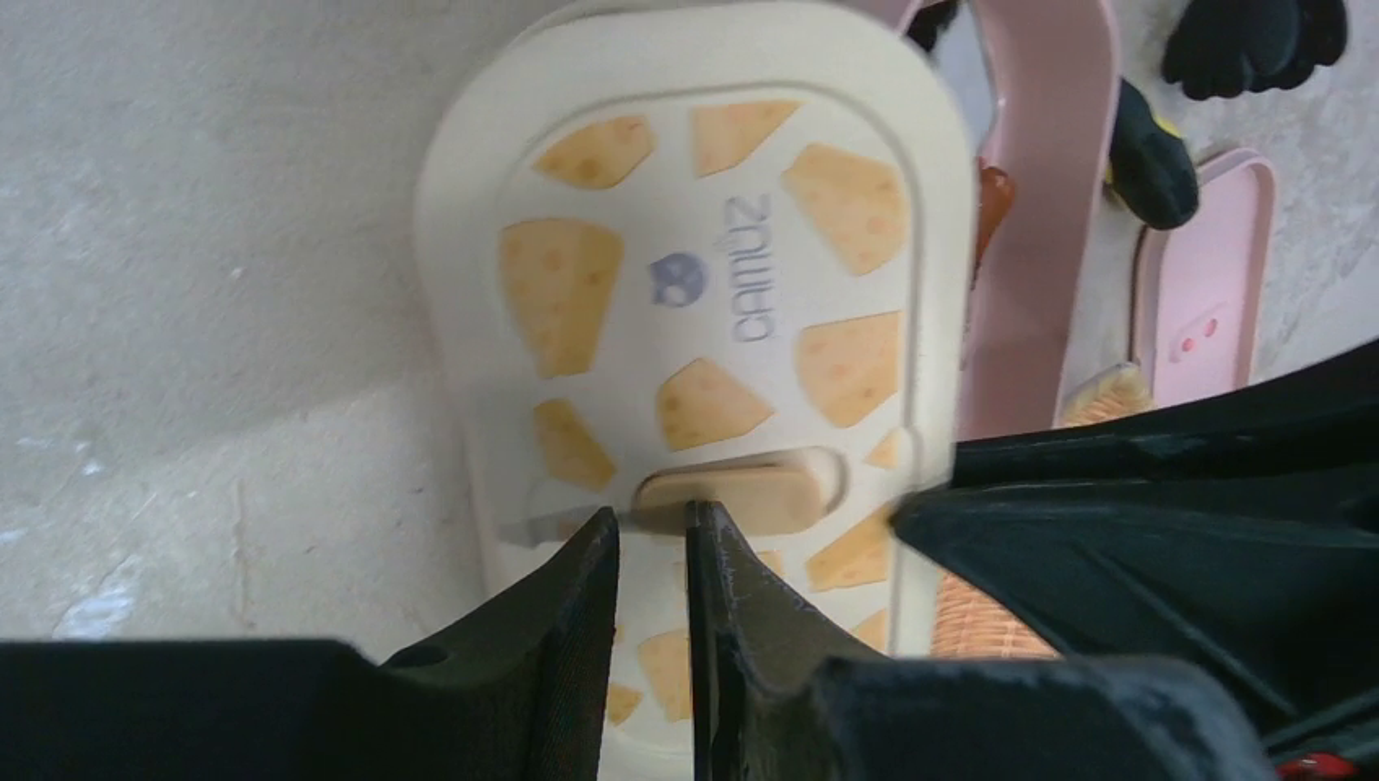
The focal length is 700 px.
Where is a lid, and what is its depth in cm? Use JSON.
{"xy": [696, 196], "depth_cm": 11.7}
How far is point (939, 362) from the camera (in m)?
0.146
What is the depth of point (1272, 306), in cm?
43.2
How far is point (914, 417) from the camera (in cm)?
14.9
